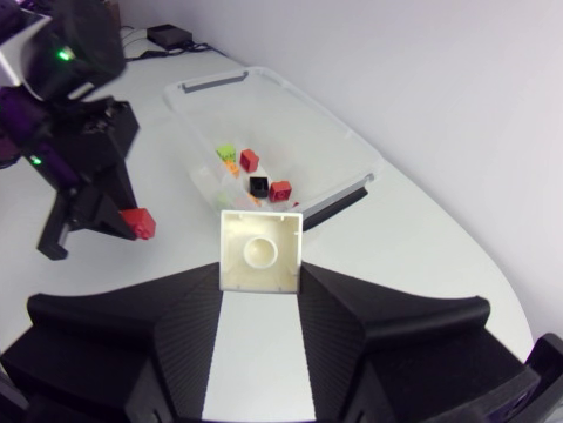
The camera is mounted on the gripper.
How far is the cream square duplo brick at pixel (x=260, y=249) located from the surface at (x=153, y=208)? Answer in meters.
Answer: 0.376 m
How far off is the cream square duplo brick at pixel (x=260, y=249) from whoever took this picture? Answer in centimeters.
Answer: 9.9 cm
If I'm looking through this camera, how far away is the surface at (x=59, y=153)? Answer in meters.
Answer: 0.143 m
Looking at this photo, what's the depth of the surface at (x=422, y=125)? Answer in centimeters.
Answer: 50.6 cm
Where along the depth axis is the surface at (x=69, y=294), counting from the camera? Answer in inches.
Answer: 11.4 in
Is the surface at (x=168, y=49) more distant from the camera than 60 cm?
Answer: yes
